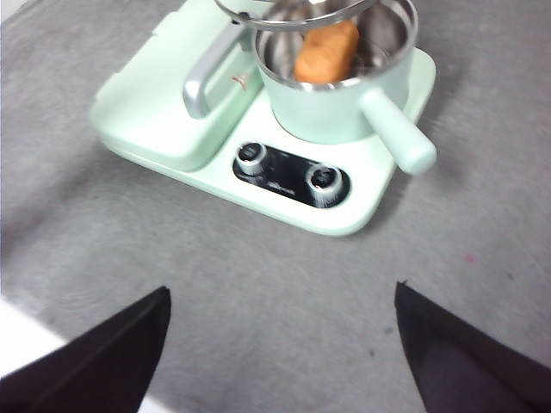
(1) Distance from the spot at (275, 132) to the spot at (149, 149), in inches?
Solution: 5.4
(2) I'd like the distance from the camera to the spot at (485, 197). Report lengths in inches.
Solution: 16.0
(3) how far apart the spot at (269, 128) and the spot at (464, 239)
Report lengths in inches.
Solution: 9.3
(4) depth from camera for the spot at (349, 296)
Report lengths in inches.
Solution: 15.1
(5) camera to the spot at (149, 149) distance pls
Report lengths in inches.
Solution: 16.5
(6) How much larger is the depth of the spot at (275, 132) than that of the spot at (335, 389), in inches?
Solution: 3.4
